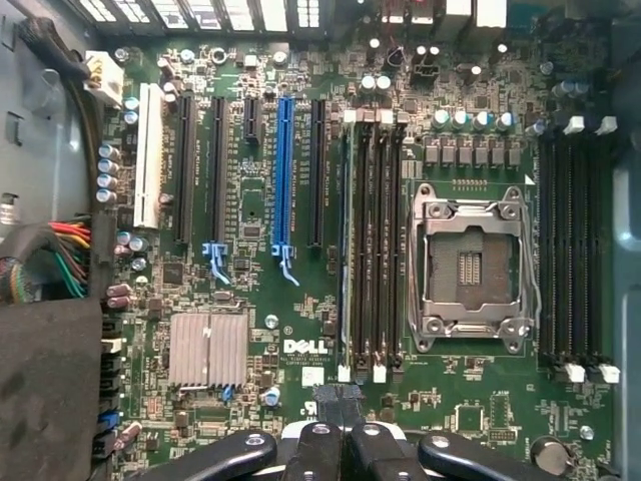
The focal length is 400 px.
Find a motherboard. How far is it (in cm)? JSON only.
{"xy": [371, 212], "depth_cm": 24.5}
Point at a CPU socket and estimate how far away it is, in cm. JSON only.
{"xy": [471, 273], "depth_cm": 24.4}
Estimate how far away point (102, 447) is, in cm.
23.0
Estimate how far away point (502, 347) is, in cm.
24.4
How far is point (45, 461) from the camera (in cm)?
17.7
